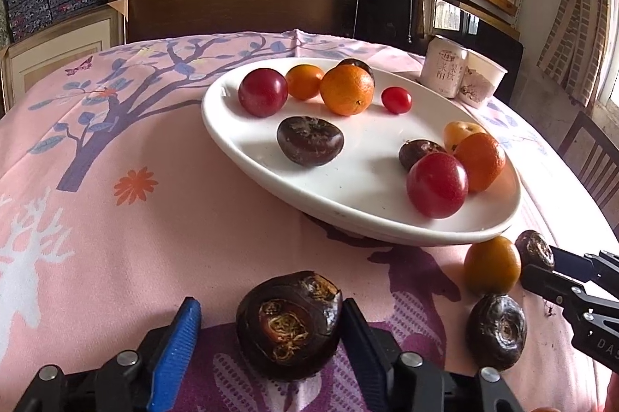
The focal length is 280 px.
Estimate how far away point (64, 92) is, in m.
0.284
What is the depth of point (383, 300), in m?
0.132
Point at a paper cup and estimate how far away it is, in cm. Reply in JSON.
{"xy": [484, 75], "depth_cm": 27.8}
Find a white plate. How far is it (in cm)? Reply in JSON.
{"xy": [358, 191], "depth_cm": 16.6}
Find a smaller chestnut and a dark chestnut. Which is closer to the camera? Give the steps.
Smaller chestnut: at (414, 150), depth ≈ 17.1 cm
Dark chestnut: at (286, 318), depth ≈ 10.2 cm
Comparison: 10.2 < 17.1
Answer: dark chestnut
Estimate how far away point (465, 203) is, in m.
0.166
